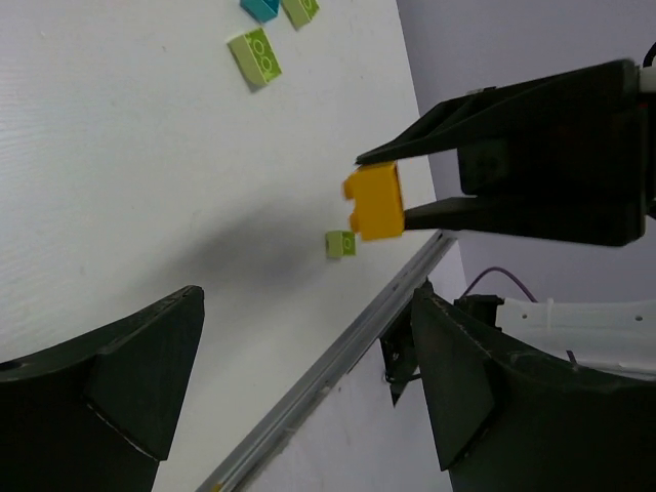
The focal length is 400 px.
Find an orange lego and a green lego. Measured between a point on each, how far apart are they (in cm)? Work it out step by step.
Orange lego: at (374, 189), depth: about 18.0 cm
Green lego: at (251, 48), depth: about 37.7 cm
Difference in the image plane: about 18.5 cm
Depth difference = 37.7 - 18.0 = 19.7 cm
Straight-line distance = sqrt(difference in the image plane^2 + depth difference^2) = sqrt(18.5^2 + 19.7^2) = 27.0 cm
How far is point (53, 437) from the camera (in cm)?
6.8
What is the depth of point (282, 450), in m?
0.41
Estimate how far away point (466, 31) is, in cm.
70.4
